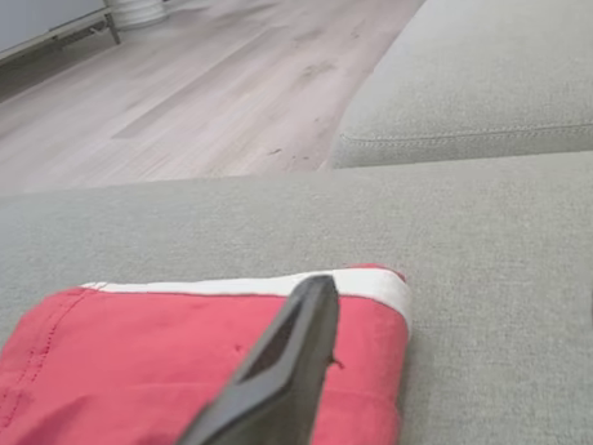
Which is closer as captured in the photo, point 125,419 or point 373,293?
point 125,419

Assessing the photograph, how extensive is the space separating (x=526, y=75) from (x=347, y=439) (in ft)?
1.73

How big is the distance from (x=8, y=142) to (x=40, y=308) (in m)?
2.05

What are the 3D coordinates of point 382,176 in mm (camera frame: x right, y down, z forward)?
(62, -34, 468)

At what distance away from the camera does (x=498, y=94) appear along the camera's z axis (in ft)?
2.03

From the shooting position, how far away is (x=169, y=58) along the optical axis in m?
2.77

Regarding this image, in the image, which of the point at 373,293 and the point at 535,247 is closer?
the point at 373,293

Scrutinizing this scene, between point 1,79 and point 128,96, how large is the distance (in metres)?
0.97

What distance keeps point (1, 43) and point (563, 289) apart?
2.72 meters

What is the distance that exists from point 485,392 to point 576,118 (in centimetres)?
40.7

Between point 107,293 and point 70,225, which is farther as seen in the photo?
point 70,225

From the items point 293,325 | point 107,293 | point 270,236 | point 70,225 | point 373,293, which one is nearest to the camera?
point 293,325

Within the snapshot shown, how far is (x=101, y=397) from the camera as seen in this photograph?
0.22m

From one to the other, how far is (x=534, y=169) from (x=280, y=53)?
2165mm

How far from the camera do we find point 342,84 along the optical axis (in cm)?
197.3

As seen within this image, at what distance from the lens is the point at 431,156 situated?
2.038ft

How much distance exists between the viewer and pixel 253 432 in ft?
0.26

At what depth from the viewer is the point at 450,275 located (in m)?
0.31

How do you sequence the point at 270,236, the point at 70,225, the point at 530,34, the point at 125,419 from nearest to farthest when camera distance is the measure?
the point at 125,419
the point at 270,236
the point at 70,225
the point at 530,34

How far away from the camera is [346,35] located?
251.1cm

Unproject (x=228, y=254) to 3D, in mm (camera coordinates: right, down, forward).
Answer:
(-38, 19, 395)

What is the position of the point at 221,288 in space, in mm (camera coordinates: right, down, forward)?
(-32, 29, 294)

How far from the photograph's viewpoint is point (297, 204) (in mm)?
446
